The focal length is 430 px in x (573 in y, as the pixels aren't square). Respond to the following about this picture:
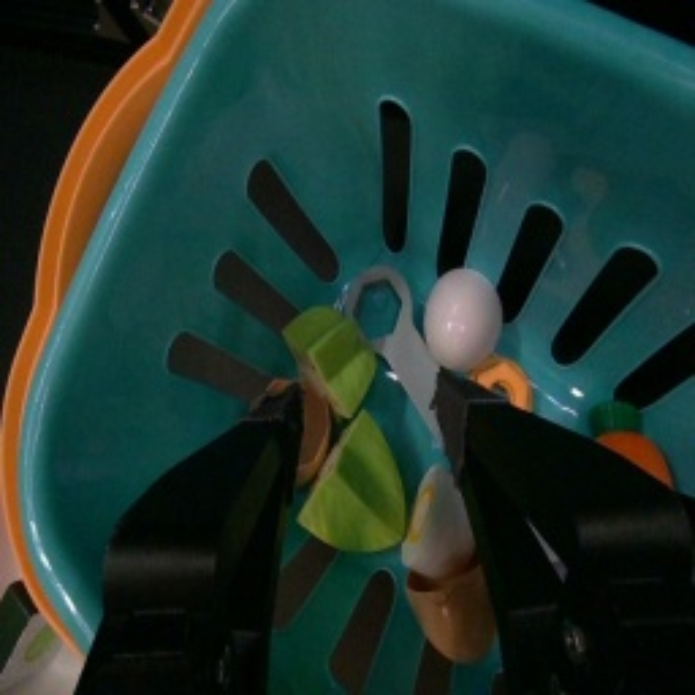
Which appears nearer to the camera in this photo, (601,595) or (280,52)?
(601,595)

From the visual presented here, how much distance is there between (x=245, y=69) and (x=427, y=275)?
0.13 meters

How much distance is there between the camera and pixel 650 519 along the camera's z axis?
72 mm

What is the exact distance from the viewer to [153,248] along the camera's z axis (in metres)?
0.16

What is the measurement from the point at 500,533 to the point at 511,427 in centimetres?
2.3

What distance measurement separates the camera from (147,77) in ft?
0.52

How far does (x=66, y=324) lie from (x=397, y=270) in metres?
0.17

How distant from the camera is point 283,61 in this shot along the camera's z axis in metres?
0.17

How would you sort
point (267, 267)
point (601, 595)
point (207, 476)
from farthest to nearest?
point (267, 267)
point (207, 476)
point (601, 595)

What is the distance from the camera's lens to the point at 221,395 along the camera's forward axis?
0.21 m

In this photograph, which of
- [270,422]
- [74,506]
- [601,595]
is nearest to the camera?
[601,595]

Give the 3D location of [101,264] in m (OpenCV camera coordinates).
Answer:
(-0.085, -0.024, 0.147)

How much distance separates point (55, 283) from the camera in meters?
0.15

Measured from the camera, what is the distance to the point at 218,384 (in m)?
0.21

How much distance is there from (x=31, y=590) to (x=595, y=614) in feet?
0.50

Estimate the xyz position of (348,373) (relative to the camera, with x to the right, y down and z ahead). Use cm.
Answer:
(0.1, 0.6, 22.3)

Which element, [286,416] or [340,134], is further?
[340,134]

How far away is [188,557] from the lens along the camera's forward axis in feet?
0.24

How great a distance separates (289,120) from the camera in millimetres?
186

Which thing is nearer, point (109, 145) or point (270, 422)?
point (270, 422)

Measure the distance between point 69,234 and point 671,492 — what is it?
0.19m

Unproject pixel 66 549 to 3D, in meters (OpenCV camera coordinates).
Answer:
(-0.090, 0.046, 0.135)
